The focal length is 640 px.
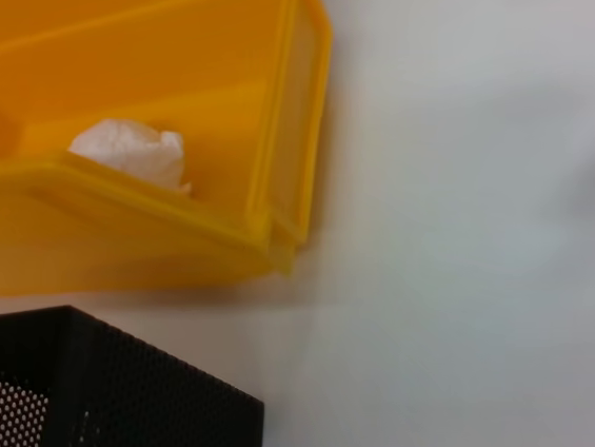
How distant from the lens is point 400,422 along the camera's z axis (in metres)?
0.22

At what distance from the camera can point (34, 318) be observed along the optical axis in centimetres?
16.7

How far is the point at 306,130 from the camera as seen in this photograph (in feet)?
0.84

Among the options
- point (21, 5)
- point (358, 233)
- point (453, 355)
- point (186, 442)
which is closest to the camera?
point (186, 442)

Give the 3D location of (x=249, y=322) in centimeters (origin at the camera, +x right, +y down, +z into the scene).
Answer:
(-2.0, 4.1, 26.8)

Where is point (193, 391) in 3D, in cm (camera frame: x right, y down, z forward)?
(-3.2, 5.2, 19.9)

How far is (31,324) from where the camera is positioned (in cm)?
16.8

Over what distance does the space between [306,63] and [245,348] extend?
0.12m

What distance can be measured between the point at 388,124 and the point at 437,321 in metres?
0.09

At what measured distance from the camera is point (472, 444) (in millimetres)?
212

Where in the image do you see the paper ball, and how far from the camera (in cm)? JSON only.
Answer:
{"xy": [132, 153], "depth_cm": 28.4}

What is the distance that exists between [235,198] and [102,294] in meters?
0.08

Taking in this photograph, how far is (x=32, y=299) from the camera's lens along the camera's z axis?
32.4 centimetres

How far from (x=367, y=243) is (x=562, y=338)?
8.2cm

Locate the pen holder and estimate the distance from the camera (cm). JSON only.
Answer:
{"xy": [100, 404], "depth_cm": 16.0}

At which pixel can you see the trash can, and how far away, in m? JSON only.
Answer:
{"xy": [277, 141], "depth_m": 0.231}

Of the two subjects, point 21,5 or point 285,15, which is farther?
point 21,5

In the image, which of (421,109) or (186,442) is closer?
(186,442)

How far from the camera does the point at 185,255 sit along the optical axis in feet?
0.77

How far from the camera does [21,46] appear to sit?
1.065 ft
